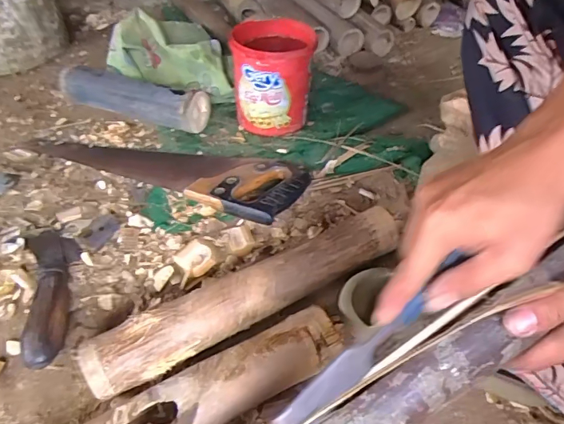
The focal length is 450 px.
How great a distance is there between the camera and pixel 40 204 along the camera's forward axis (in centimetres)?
67.6

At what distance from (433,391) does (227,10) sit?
1.021m

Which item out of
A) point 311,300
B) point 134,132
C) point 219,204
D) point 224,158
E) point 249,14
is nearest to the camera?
point 311,300

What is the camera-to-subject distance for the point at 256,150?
2.439 ft

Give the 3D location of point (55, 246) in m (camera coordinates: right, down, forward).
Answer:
(-0.300, 0.046, 0.595)

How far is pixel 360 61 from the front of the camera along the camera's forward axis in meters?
0.895

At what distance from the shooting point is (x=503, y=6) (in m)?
0.448

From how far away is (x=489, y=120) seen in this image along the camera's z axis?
47.2cm

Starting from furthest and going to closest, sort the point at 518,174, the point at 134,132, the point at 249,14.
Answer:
1. the point at 249,14
2. the point at 134,132
3. the point at 518,174

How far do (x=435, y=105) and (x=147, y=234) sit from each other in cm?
58.2

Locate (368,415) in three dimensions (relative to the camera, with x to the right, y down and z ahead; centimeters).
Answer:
(6.4, 15.0, 33.1)

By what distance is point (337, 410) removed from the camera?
338mm

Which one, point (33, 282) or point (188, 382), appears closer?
point (188, 382)

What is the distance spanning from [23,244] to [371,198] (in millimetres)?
498

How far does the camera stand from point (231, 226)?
64.7cm

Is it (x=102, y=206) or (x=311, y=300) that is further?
(x=102, y=206)

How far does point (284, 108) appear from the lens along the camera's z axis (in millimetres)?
763

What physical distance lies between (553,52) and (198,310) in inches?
17.06

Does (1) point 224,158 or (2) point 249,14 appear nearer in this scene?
(1) point 224,158

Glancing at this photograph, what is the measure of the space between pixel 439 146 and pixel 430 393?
1.518 feet

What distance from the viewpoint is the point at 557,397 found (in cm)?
40.9

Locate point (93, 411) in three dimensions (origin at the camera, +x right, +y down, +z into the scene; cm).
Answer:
(-19.6, 20.8, 46.8)

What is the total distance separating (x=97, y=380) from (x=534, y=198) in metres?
0.411
